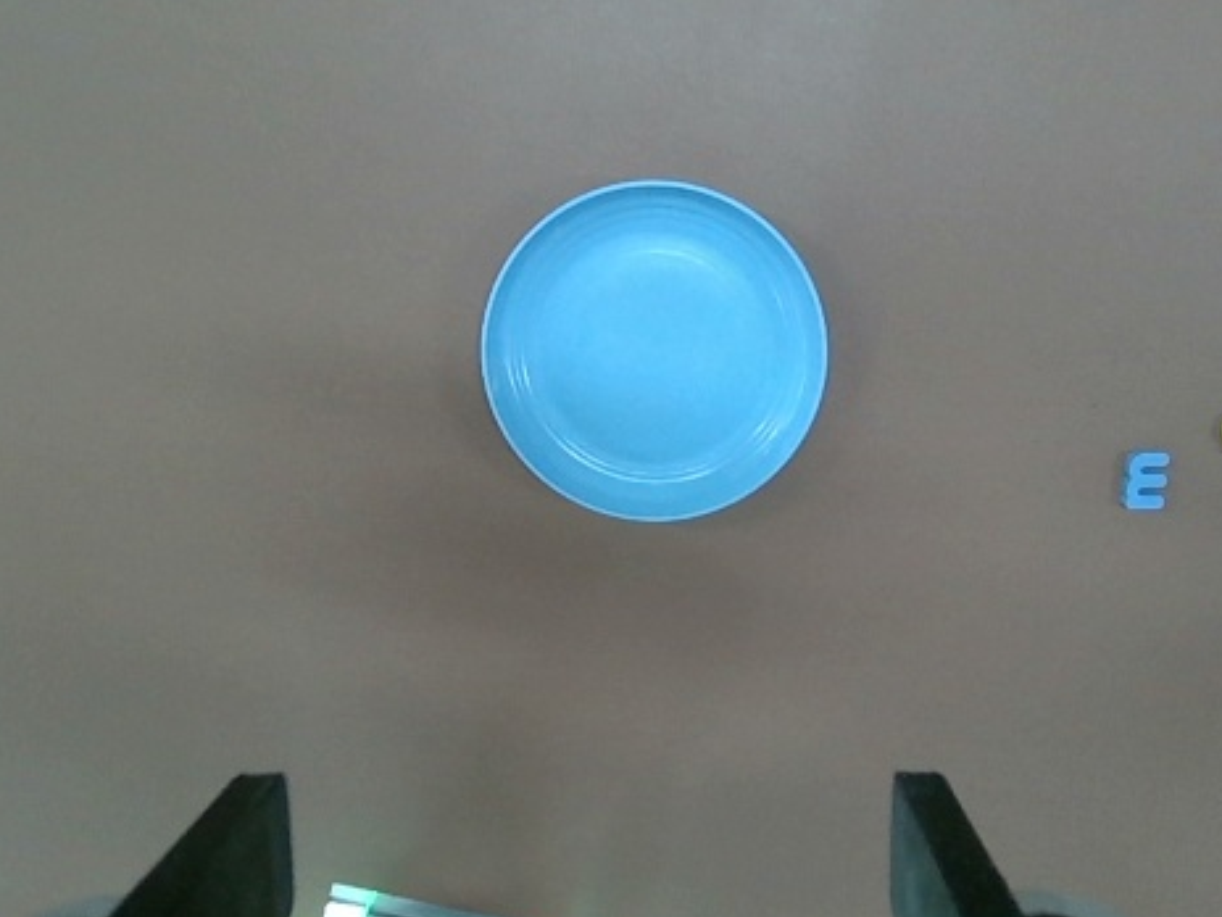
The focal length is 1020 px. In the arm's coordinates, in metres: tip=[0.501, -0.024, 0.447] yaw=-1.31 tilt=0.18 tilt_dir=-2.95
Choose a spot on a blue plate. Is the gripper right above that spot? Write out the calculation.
Blue plate: at (654, 333)
Where the gripper would land: (649, 315)
Error right in the image ≈ 0.003 m
Error up in the image ≈ -0.010 m
Image right, in the arm's axes = (cos(yaw), sin(yaw)) = (cos(-1.31), sin(-1.31)) = (0.258, -0.966)
Image up, in the arm's axes = (-sin(yaw), cos(yaw)) = (0.966, 0.258)
Move = error right * image right + error up * image up = 0.003 * (0.258, -0.966) + (-0.010) * (0.966, 0.258) = (-0.009, -0.005) m
New position = tip + move = (0.501, -0.024) + (-0.009, -0.005) = (0.492, -0.029) m
Distance to move = sqrt((-0.009)^2 + (-0.005)^2) = 0.010 m
Lined up (within 0.02 m)? 0.010 < 0.02, so yes
